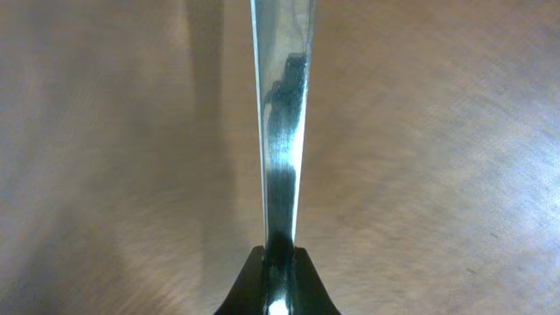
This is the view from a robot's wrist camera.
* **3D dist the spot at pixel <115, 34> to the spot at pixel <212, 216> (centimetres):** 11.1
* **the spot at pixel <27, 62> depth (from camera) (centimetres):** 17.0
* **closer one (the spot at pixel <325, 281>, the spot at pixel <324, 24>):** spot at pixel <324, 24>
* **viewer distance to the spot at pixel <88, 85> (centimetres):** 16.2
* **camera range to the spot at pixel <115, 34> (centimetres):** 15.1
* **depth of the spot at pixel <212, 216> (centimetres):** 15.7
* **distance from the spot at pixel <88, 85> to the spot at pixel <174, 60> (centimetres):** 5.9
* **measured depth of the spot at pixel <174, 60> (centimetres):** 14.5
